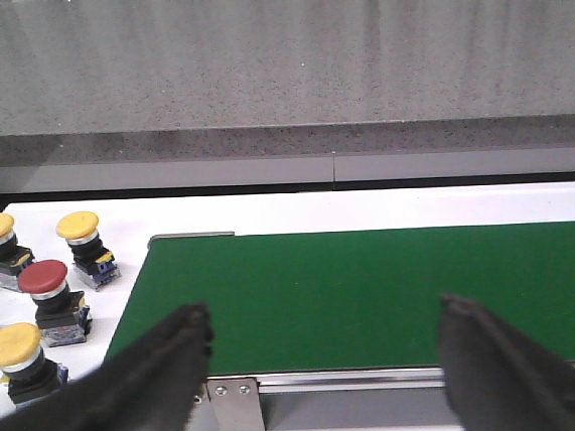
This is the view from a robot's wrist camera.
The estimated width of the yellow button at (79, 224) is 36 millimetres.
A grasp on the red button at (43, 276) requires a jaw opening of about 36 millimetres.
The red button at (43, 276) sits 412 millimetres from the camera.
